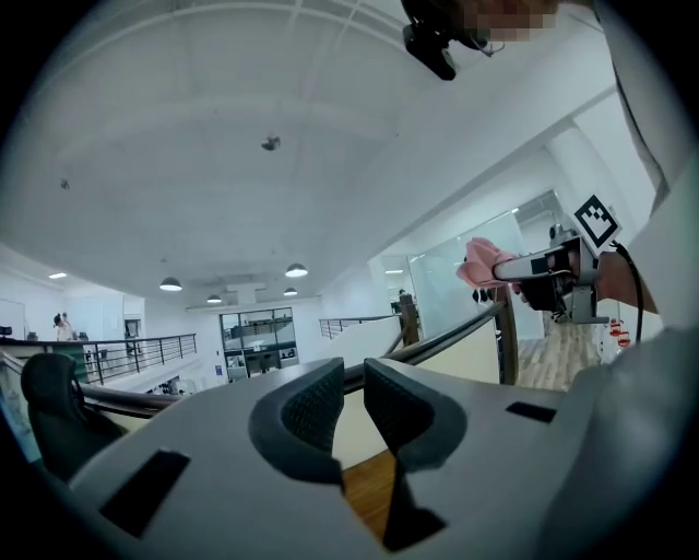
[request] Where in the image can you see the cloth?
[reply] (481, 264)
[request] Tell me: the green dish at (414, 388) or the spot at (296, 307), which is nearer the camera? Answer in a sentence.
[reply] I don't see the green dish anywhere in the frame.
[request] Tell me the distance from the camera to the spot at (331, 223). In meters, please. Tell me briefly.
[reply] Around 4.06 metres.
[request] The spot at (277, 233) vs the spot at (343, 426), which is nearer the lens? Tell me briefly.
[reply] Pretty sure it's the spot at (343, 426).
